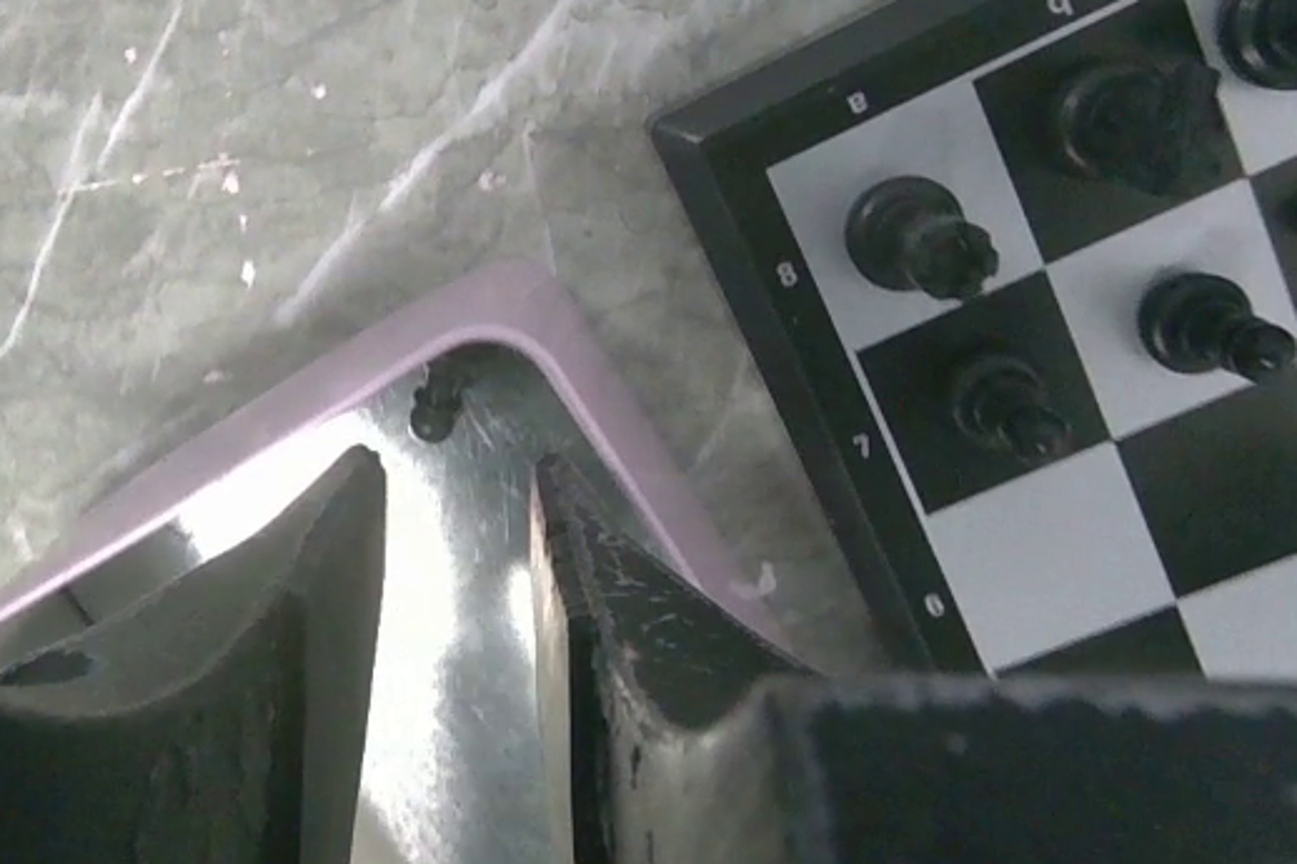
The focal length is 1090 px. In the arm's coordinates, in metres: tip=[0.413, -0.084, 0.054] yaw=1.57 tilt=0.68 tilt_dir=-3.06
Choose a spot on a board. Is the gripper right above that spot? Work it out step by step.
Board: pixel (1295, 527)
Where the gripper would land: (484, 391)
Offset right in the picture ≈ 0.134 m
Offset up in the picture ≈ -0.016 m
Picture right, in the arm's axes = (cos(yaw), sin(yaw)) = (cos(1.57), sin(1.57)) = (0.001, 1.000)
Picture up, in the arm's axes = (-sin(yaw), cos(yaw)) = (-1.000, 0.001)
Move = offset right * picture right + offset up * picture up = 0.134 * (0.001, 1.000) + (-0.016) * (-1.000, 0.001) = (0.016, 0.134) m
New position = tip + move = (0.413, -0.084) + (0.016, 0.134) = (0.429, 0.050) m
Length of the move = sqrt(0.016^2 + 0.134^2) = 0.135 m
Lined up (within 0.02 m)? 0.135 >= 0.02, so no
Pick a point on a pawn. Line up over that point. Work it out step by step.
Pawn: pixel (1200, 326)
Where the gripper would land: (484, 391)
Offset right in the picture ≈ 0.109 m
Offset up in the picture ≈ 0.018 m
Picture right, in the arm's axes = (cos(yaw), sin(yaw)) = (cos(1.57), sin(1.57)) = (0.001, 1.000)
Picture up, in the arm's axes = (-sin(yaw), cos(yaw)) = (-1.000, 0.001)
Move = offset right * picture right + offset up * picture up = 0.109 * (0.001, 1.000) + 0.018 * (-1.000, 0.001) = (-0.018, 0.109) m
New position = tip + move = (0.413, -0.084) + (-0.018, 0.109) = (0.395, 0.025) m
Length of the move = sqrt((-0.018)^2 + 0.109^2) = 0.110 m
Lined up already (within 0.02 m)? 0.110 >= 0.02, so no
